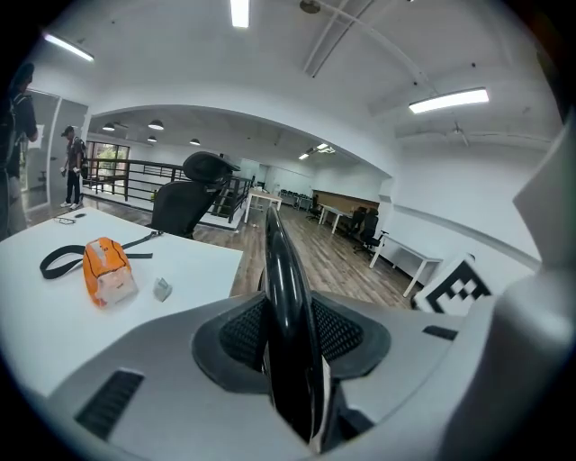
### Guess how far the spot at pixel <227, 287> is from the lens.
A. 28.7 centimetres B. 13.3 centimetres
A. 28.7 centimetres

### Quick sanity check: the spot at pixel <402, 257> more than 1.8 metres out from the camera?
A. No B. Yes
B. Yes

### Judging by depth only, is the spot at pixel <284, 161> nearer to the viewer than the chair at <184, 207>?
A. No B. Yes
A. No

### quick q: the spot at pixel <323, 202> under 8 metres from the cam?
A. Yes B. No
A. Yes

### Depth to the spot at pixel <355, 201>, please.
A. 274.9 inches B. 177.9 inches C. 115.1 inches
B. 177.9 inches

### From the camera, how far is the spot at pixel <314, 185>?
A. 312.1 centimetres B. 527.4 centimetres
B. 527.4 centimetres

